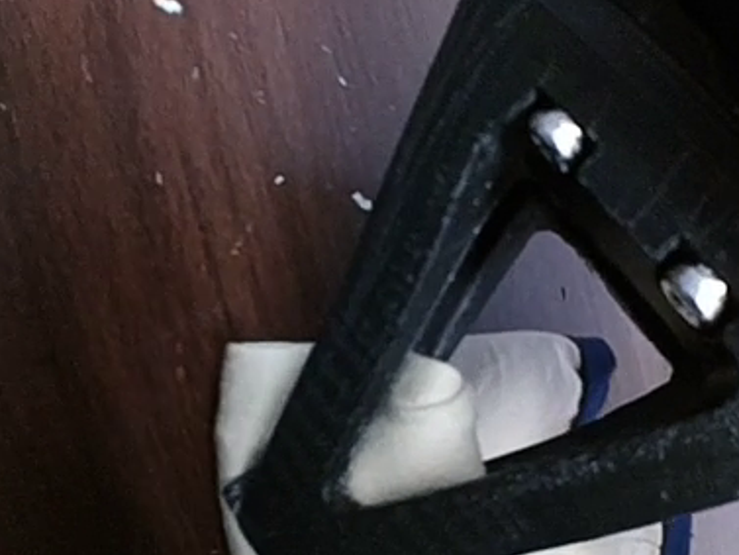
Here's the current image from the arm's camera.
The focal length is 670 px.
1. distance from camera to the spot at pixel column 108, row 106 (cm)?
8.9 cm
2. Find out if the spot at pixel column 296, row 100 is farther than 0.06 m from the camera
yes
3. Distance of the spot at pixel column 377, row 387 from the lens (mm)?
77 mm
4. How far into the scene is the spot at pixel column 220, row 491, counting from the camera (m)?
0.093 m
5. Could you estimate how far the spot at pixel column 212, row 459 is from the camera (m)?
0.094 m
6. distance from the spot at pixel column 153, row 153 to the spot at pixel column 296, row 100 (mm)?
31 mm
